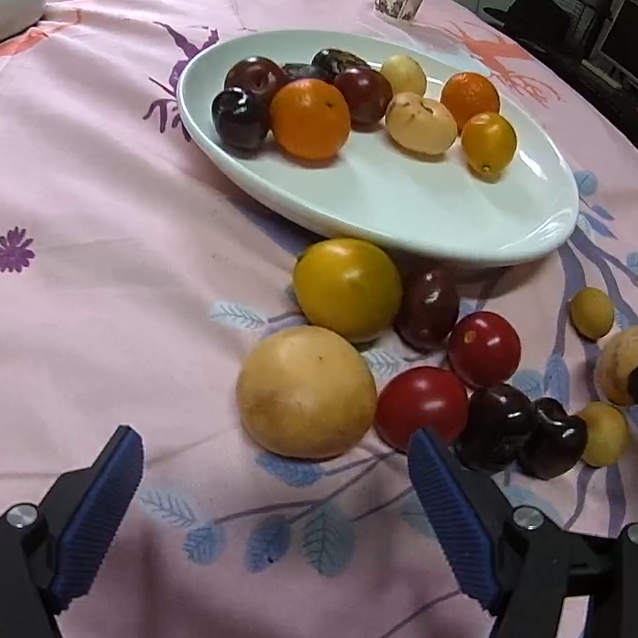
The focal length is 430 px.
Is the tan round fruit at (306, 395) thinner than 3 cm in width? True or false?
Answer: False
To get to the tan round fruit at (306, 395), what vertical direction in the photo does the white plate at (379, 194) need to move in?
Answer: Down
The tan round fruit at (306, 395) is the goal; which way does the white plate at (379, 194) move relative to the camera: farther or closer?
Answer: Closer
